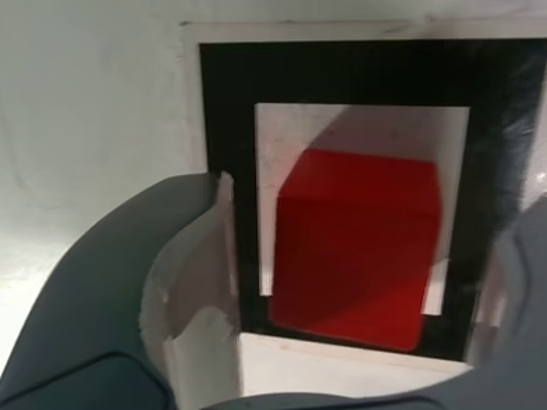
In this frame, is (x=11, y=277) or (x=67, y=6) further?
(x=11, y=277)

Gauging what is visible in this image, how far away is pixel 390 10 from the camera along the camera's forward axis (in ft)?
0.506

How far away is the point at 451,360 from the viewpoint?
193 millimetres

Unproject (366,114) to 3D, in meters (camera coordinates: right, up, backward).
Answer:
(0.027, 0.027, -0.166)

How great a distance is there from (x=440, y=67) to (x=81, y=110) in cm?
11.7

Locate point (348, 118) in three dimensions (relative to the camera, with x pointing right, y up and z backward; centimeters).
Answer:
(2.2, 2.6, -16.8)

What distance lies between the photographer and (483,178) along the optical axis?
0.166 m

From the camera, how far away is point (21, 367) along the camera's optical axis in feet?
0.231

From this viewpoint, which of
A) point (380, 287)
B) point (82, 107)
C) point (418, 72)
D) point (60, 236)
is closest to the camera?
point (380, 287)

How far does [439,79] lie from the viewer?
15.8 cm

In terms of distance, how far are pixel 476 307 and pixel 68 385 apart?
0.149 meters

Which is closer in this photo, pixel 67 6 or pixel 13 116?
pixel 67 6

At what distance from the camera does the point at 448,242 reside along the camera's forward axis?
6.93 inches

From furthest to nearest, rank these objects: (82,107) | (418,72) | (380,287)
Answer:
(82,107)
(418,72)
(380,287)

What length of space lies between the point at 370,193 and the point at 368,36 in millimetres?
48

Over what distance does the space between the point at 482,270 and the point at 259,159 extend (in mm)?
79

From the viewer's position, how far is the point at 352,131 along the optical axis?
16.9 cm

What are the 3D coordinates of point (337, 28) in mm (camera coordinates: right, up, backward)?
(18, 50, -159)

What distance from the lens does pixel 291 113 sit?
17.1 cm

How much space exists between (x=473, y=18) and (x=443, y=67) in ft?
0.046

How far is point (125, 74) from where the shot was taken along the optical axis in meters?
0.178

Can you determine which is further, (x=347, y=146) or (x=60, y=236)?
(x=60, y=236)
